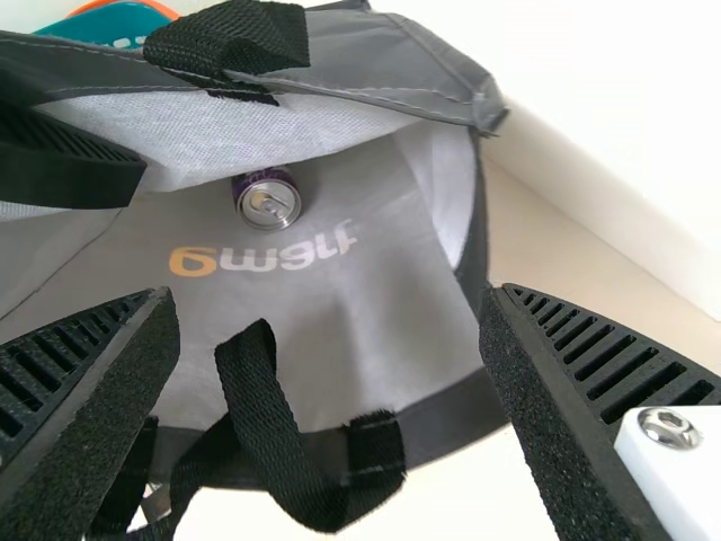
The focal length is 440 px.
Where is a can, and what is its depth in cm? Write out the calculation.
Pixel: (268, 202)
Opposite edges: (236, 208), (298, 193)
Apparent span = sqrt((298 - 236)**2 + (208 - 193)**2) = 64 px
True span ~ 5.5 cm
Depth = focal length * true span / apparent span = 440 * 5.5 / 64 = 37.8 cm
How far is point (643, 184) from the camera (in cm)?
32.4
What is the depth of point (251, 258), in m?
0.367
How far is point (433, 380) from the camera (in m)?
0.222
